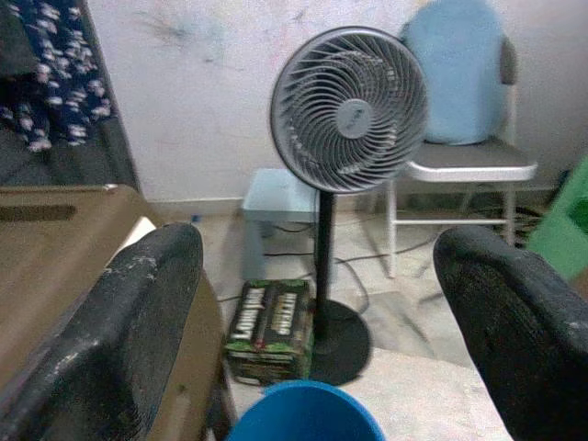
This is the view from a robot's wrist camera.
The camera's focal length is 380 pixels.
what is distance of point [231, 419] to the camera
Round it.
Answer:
64 cm
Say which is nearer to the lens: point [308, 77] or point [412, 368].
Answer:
point [308, 77]
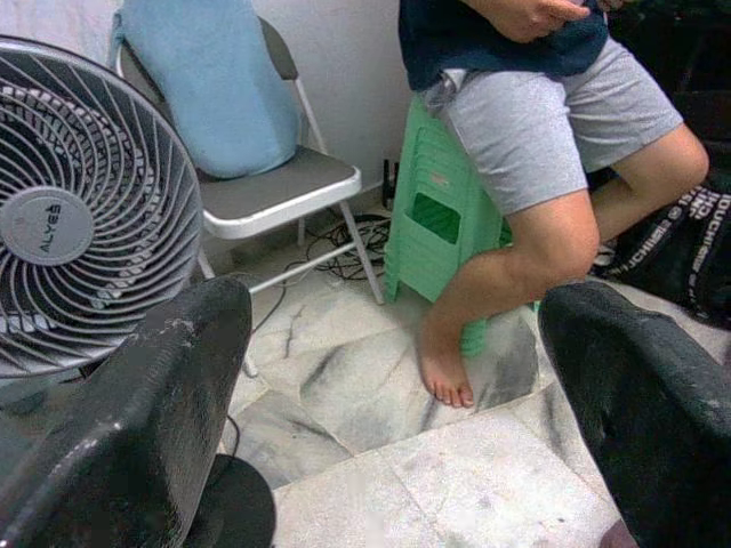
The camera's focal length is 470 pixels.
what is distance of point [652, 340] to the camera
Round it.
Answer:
7 cm
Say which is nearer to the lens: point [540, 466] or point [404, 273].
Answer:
point [540, 466]
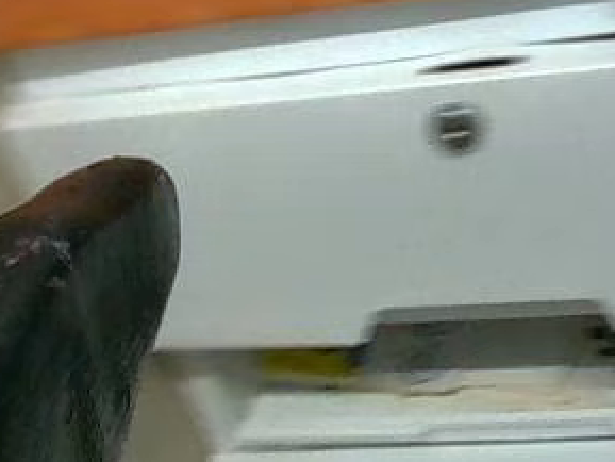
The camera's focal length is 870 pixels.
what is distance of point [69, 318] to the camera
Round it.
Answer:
7 cm
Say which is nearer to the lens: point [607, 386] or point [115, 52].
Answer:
point [115, 52]
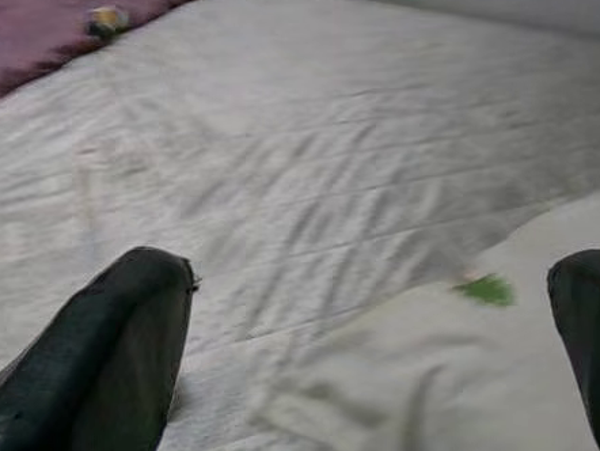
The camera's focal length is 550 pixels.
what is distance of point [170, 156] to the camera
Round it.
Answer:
79 cm
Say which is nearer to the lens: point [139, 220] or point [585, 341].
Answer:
point [585, 341]
